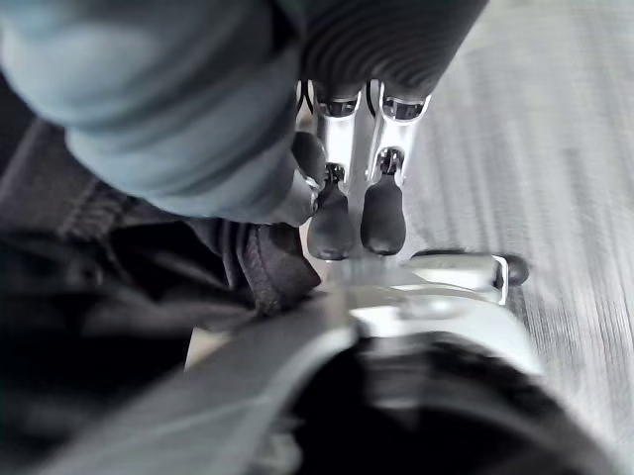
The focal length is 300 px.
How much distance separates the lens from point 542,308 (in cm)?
50.2

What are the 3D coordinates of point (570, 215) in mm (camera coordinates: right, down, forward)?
(435, -57, 496)

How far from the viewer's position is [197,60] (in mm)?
44

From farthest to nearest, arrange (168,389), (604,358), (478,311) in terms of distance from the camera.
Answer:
(604,358), (478,311), (168,389)

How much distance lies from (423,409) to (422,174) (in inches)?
21.12

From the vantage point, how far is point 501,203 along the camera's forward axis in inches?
20.70

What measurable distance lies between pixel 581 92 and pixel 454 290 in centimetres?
60.2

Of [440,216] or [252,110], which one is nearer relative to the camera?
[252,110]

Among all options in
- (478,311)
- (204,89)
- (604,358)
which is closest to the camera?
(204,89)

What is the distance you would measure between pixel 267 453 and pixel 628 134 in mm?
699

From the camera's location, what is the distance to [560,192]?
50.0 cm

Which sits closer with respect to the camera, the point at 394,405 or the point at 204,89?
the point at 204,89

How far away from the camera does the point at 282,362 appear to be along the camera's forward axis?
88 mm

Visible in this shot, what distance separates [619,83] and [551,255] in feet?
0.987

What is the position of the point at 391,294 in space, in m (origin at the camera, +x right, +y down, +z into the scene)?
(0.032, 0.017, 0.114)

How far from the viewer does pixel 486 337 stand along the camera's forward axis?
0.379 feet

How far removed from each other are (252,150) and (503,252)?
0.574 metres

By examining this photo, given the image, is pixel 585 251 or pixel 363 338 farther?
pixel 585 251

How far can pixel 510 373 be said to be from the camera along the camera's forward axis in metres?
0.106

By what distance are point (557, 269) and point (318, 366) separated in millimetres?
577

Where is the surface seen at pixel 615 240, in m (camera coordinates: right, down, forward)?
(0.496, -0.013, 0.477)

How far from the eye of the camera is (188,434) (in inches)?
2.75

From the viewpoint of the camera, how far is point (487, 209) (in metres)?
0.532
